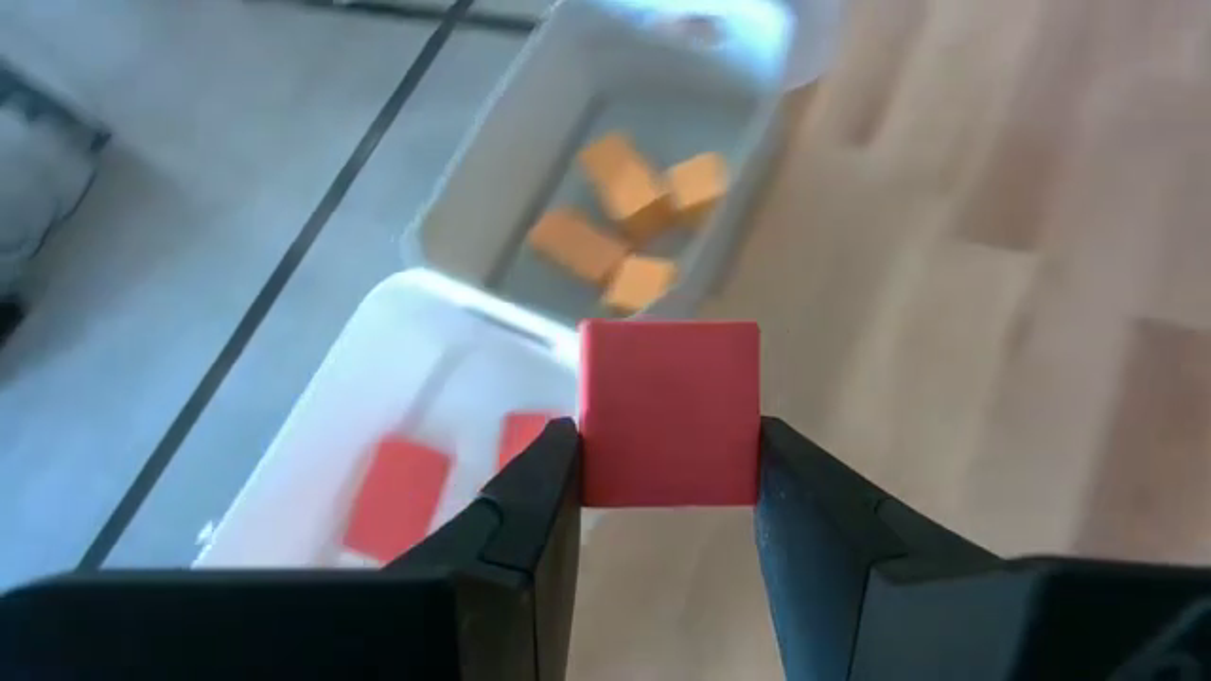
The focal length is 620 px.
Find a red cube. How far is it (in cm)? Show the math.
Position in the image: (666, 411)
Edges: (668, 322), (668, 506)
Span in the image = 506 - 322 = 184 px
True span ≈ 3.0 cm
Distance = focal length · true span / span in the image = 620 · 3.0 / 184 = 10.1 cm
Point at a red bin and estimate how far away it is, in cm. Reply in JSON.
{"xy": [426, 409], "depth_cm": 35.5}
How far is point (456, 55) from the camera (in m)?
1.716
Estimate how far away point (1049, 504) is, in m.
0.250
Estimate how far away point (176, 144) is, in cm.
200.4
